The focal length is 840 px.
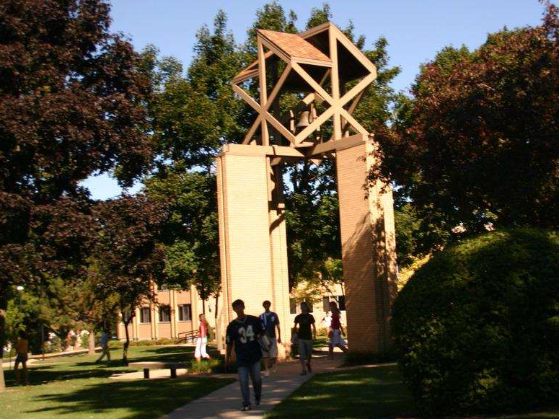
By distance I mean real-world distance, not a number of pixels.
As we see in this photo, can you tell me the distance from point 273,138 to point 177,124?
3.91 m

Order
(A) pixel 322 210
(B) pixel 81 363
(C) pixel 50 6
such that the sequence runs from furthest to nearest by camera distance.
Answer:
(B) pixel 81 363, (A) pixel 322 210, (C) pixel 50 6

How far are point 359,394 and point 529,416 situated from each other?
4.90 m

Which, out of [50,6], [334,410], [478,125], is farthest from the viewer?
[50,6]

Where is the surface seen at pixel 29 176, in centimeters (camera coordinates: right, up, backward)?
(-681, 91, -2320)

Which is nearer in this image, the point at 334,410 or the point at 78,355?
the point at 334,410

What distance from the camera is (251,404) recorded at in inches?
548

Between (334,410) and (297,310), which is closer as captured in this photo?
(334,410)

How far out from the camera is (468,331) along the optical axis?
400 inches

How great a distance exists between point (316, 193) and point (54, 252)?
12340mm

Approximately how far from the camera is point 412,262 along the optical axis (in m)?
36.7

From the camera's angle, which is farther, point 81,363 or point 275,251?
point 81,363

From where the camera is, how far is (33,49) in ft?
72.8

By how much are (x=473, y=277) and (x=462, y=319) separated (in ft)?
1.88

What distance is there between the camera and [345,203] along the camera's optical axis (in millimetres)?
24321

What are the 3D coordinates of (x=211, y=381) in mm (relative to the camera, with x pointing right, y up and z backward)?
(-1596, -4074, -19931)

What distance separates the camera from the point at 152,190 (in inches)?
1229

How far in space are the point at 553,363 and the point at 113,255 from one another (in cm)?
1537

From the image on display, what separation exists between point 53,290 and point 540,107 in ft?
142

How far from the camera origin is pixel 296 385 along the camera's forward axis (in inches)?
684

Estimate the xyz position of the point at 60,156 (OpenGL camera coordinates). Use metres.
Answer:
(-5.71, 1.38, -22.21)

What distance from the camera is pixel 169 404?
1518cm

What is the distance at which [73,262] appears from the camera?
76.2 ft
